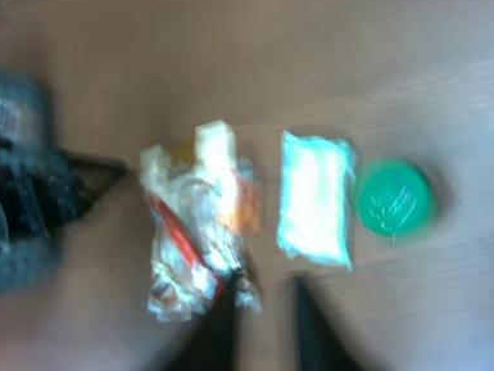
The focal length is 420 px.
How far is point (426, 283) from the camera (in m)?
0.407
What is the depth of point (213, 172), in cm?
53.3
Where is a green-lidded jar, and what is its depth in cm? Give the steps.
Pixel: (394, 197)
Opposite edges: (353, 198), (434, 198)
Span in pixels = 434 - 353 = 81 px
Physical span ~ 6.6 cm
Depth = focal length * physical span / span in pixels = 420 * 6.6 / 81 = 34.2 cm
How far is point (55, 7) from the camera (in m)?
0.780
